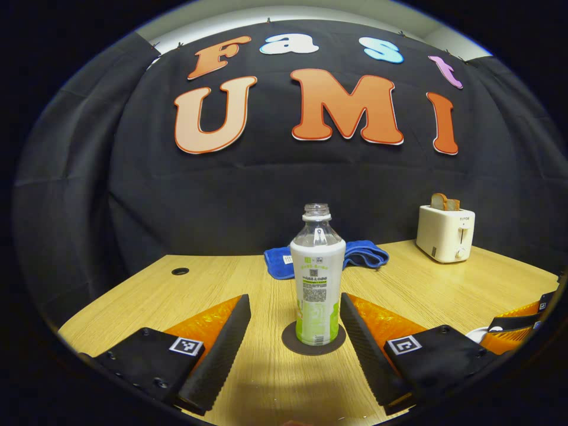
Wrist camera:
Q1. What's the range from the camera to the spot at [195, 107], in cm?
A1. approximately 51.2 cm

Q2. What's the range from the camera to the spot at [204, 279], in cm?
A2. approximately 43.1 cm

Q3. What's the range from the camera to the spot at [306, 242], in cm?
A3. approximately 19.2 cm

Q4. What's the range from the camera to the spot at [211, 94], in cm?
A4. approximately 50.2 cm

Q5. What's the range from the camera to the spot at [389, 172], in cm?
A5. approximately 54.4 cm

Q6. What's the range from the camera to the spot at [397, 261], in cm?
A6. approximately 44.6 cm

